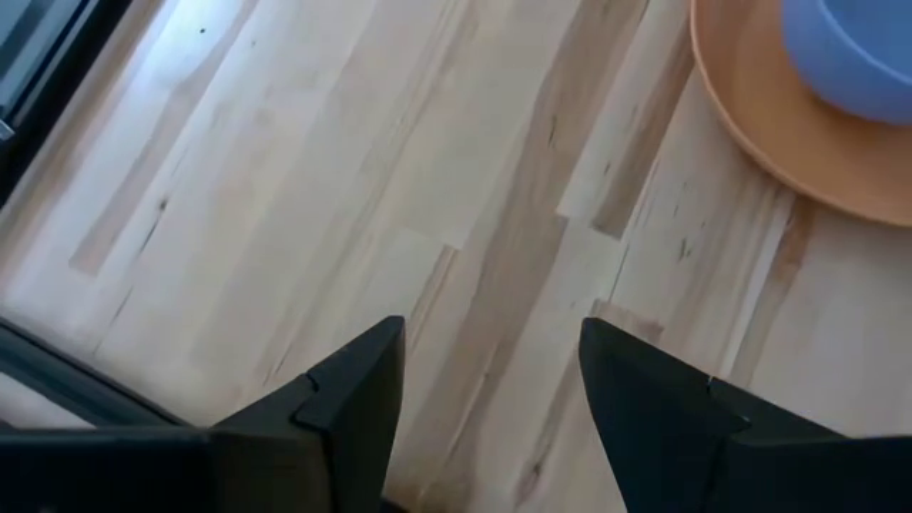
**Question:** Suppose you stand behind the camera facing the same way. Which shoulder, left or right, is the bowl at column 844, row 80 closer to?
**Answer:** Right

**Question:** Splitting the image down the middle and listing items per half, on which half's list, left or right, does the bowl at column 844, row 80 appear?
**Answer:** Right

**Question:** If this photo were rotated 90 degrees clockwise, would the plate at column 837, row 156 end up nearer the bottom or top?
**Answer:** Bottom

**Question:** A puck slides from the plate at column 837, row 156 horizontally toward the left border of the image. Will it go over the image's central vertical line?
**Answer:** Yes

